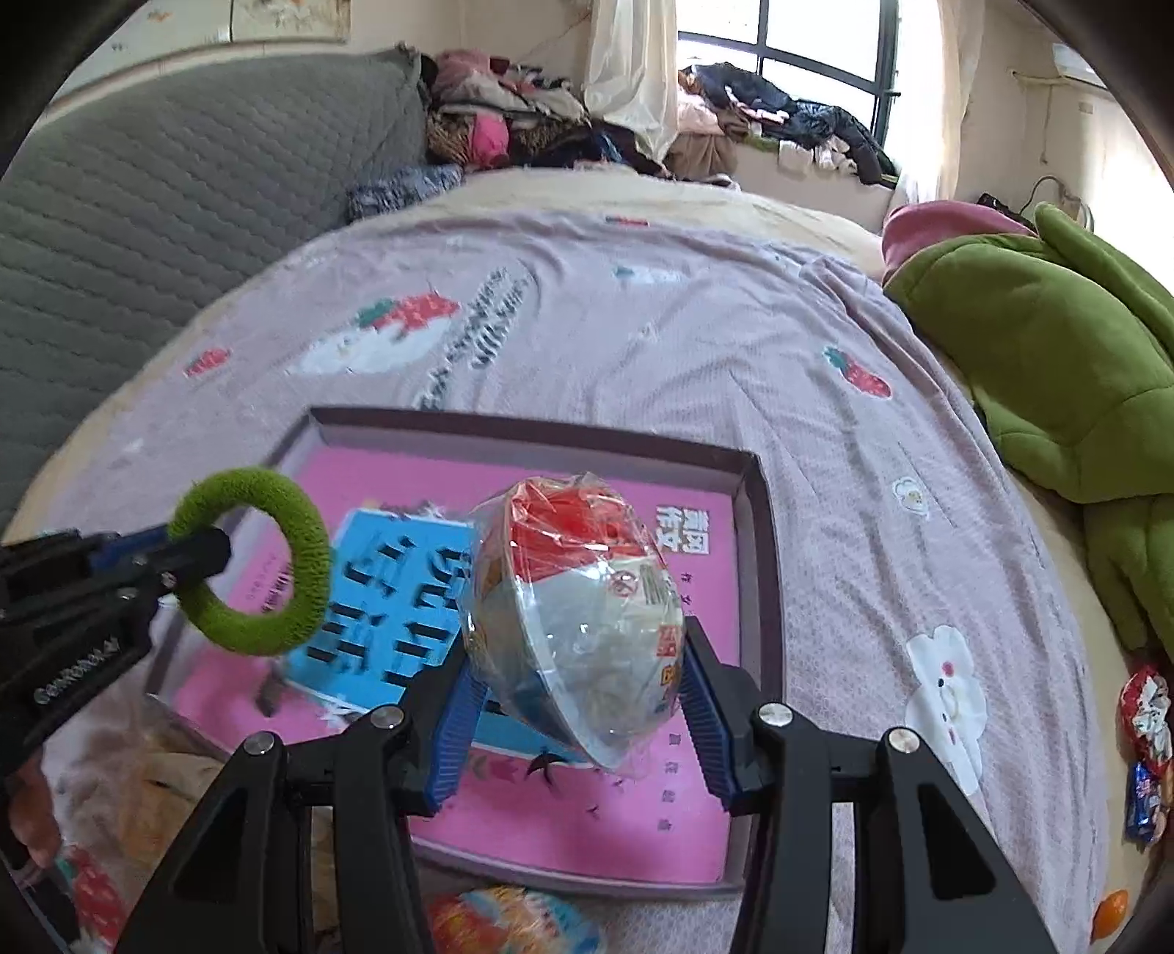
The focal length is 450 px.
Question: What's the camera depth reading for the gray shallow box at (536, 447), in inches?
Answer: 10.5 inches

